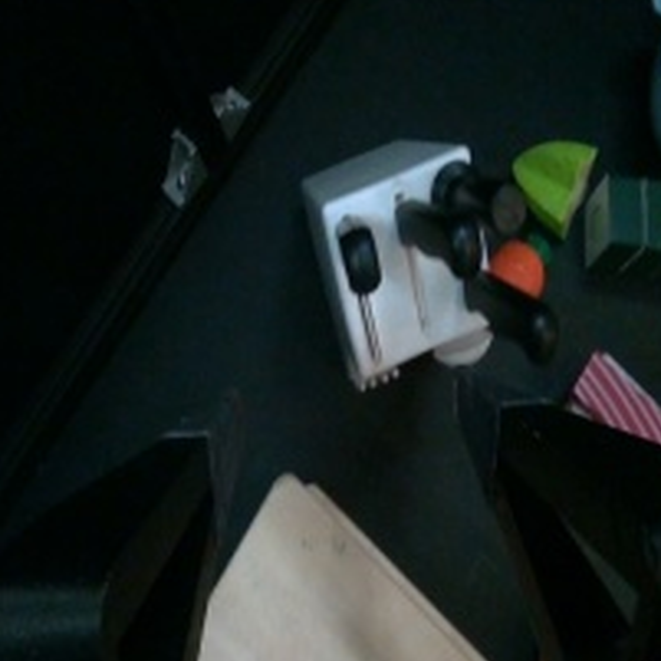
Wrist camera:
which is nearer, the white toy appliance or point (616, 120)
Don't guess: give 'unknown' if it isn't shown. the white toy appliance
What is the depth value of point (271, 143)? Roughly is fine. 404 mm
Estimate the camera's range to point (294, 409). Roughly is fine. 363 mm
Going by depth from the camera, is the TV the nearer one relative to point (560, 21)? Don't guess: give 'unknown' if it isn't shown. unknown
